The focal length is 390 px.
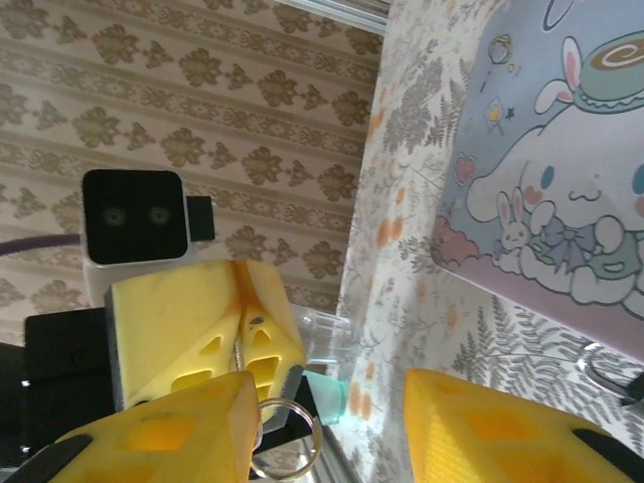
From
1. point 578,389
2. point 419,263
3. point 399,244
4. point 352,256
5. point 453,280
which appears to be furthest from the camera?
point 352,256

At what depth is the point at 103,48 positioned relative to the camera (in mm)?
637

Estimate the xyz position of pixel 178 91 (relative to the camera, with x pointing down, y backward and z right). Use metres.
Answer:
(-0.254, -0.661, -0.248)

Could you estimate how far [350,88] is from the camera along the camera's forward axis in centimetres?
72.8

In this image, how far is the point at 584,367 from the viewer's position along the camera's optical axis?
0.621 ft

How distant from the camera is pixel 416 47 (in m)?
0.498

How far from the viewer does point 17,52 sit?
0.609 metres

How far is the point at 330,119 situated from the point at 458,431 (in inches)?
27.61

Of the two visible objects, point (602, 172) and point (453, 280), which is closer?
point (602, 172)

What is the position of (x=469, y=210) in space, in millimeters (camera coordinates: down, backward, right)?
(-14, -180, 66)

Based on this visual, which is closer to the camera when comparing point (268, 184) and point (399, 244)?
point (399, 244)

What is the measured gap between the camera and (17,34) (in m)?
0.610

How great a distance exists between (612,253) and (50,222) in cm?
71.7

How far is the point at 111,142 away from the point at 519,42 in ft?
2.107

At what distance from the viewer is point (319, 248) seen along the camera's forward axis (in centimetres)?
70.4

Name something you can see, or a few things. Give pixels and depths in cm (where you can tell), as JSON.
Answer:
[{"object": "silver key ring", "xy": [284, 439]}, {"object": "serrated key blade", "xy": [292, 384], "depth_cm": 12.3}]

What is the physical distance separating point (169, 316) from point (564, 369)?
199mm

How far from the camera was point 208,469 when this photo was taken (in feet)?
0.199
